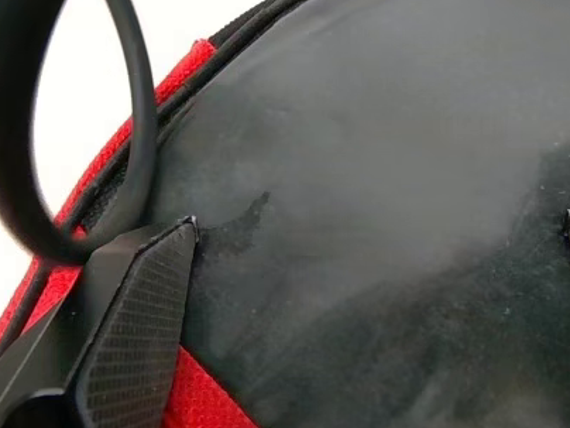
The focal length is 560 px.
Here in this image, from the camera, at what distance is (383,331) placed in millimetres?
96

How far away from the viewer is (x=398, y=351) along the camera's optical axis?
0.094m

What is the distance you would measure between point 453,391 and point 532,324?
0.73 inches

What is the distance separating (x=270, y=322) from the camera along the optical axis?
3.82 inches

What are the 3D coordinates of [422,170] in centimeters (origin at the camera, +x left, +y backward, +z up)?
(-2.7, -10.7, 0.9)

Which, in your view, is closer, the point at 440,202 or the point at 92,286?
the point at 92,286

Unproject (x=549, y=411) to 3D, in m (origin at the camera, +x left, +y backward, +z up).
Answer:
(-0.043, -0.088, -0.032)

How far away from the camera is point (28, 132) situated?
6.6 cm

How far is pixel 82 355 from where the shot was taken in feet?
0.207

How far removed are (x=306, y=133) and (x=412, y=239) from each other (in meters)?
0.029

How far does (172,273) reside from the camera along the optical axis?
0.090m

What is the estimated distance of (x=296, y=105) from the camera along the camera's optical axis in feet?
0.370

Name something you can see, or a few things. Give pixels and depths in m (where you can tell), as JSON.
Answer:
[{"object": "table tennis paddle", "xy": [446, 133], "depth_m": 0.109}, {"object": "black cable", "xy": [10, 61]}]

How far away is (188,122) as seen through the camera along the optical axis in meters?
0.111

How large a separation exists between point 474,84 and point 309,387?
0.069 meters

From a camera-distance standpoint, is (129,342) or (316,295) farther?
(316,295)

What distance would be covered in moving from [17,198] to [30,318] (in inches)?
1.32
